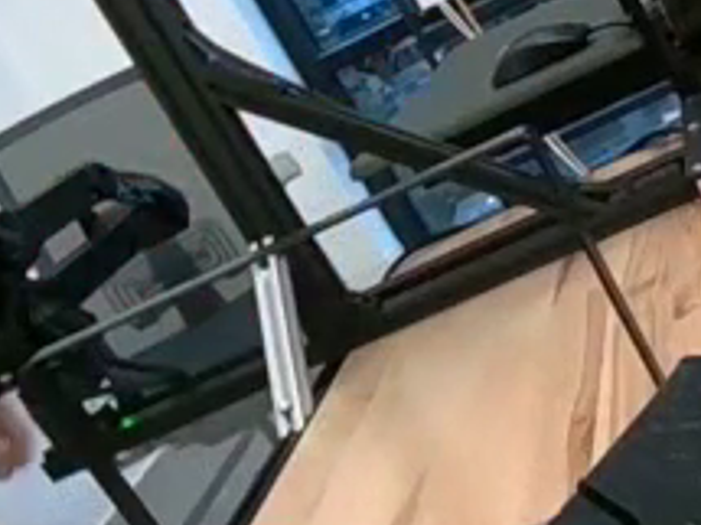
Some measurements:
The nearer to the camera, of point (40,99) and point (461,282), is point (461,282).
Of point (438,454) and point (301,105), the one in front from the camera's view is point (438,454).
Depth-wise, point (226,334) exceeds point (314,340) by 0.149 meters.
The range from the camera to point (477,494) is 0.529 meters.
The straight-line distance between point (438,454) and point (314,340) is 0.262 meters.
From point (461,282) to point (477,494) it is 0.291 meters.
